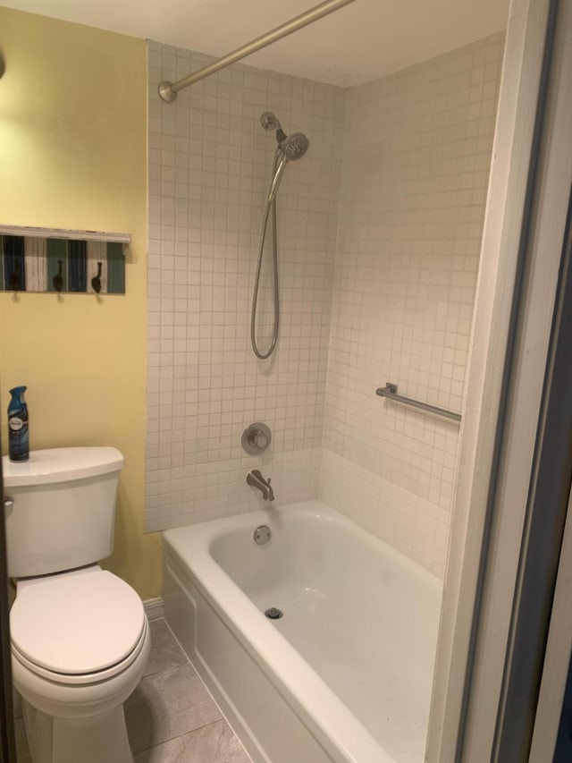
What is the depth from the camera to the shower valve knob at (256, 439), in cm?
250.4
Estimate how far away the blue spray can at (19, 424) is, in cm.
190.6
